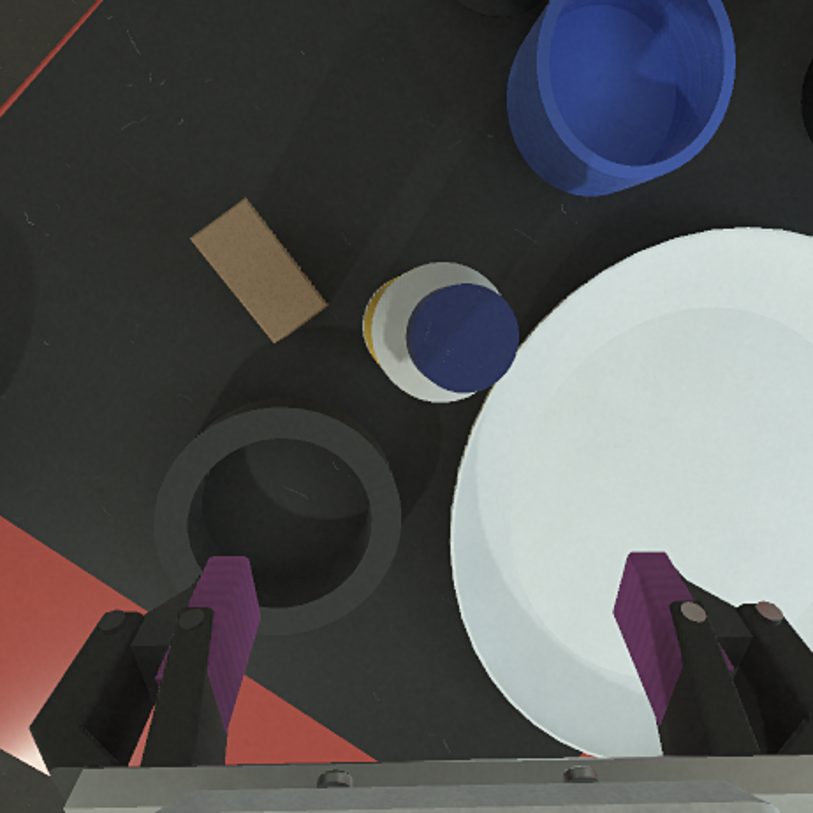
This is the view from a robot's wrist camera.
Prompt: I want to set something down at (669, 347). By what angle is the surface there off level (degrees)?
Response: 0

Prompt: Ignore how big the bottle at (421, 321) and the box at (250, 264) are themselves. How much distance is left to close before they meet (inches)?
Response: 0.6

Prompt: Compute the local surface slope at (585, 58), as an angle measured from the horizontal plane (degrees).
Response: 0

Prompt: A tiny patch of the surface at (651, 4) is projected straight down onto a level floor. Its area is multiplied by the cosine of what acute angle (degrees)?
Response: 89

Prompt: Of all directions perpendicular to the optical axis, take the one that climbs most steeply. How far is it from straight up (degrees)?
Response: 77

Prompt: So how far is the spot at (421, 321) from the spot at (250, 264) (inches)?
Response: 2.6

